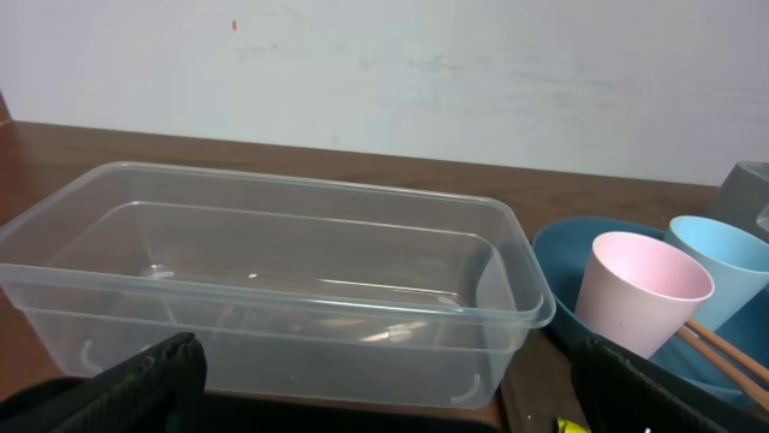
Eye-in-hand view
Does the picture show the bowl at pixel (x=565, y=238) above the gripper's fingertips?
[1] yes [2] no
1

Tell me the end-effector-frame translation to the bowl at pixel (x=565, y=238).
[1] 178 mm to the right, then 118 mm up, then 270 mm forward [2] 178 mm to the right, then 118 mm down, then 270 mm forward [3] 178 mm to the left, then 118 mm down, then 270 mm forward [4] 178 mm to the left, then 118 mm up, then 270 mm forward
2

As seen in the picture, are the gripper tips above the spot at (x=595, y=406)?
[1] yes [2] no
1

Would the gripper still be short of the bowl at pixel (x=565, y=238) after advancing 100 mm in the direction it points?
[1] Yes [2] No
1

